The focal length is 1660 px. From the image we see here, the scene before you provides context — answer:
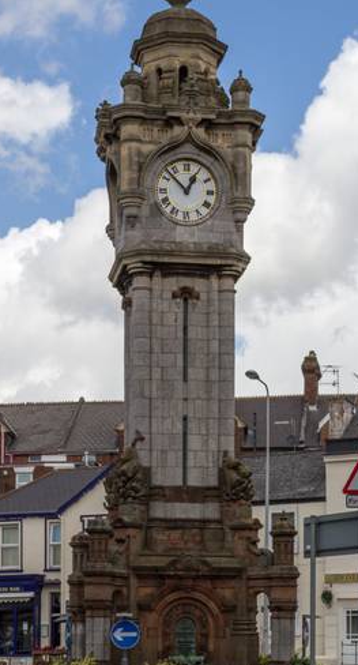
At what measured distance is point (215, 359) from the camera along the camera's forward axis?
38718 mm

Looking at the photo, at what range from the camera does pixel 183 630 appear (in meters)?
37.4

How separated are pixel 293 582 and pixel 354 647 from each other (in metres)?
24.9

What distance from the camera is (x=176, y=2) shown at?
42.2m

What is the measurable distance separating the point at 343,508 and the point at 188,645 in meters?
27.4

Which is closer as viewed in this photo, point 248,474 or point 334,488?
point 248,474

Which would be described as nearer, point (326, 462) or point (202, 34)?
point (202, 34)

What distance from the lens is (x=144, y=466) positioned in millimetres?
38267

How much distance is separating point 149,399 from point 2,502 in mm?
34377

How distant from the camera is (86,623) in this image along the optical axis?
36285 millimetres

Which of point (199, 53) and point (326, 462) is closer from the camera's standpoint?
point (199, 53)

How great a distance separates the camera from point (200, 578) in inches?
1465

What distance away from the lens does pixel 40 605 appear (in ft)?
227

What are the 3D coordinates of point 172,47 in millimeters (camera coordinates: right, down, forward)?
(-169, -7067, 41129)

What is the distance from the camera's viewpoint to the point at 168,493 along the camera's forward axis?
1503 inches

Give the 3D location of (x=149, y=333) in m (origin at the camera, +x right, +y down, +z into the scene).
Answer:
(-0.70, 0.02, 38.69)

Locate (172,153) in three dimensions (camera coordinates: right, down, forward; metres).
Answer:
(-0.16, -4.28, 39.70)

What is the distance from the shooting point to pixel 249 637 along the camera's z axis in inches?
1472

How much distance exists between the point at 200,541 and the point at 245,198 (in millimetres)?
8201

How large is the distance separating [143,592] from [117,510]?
6.62 ft

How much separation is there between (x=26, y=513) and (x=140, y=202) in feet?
109
